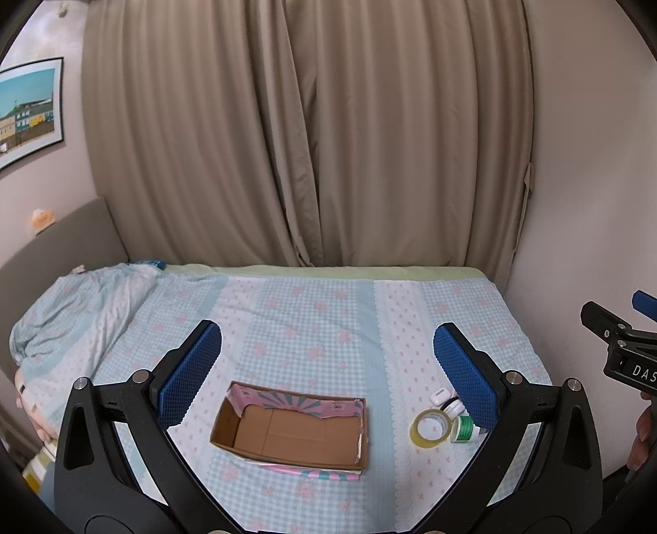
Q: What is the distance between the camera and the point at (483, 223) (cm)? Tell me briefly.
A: The point at (483, 223) has a depth from the camera of 95.2 centimetres.
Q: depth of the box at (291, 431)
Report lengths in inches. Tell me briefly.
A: The box at (291, 431) has a depth from the camera of 19.0 inches.
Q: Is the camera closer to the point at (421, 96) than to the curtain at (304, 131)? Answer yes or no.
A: Yes
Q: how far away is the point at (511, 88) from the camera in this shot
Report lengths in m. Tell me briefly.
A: The depth of the point at (511, 88) is 0.633 metres.
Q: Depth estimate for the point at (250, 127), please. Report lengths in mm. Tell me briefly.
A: The camera sees the point at (250, 127) at a depth of 809 millimetres.
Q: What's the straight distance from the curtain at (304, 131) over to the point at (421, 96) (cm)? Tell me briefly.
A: The estimated distance from the point at (421, 96) to the curtain at (304, 131) is 44.4 centimetres.
